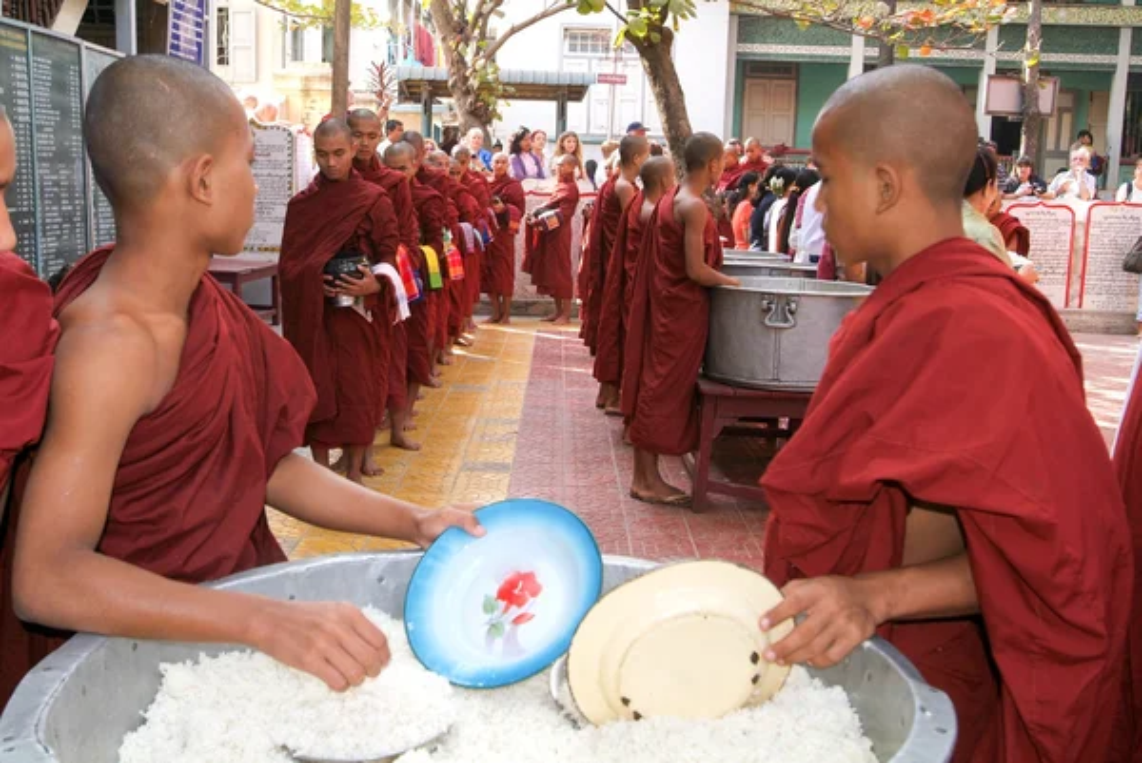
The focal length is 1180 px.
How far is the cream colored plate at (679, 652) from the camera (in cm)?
154.6
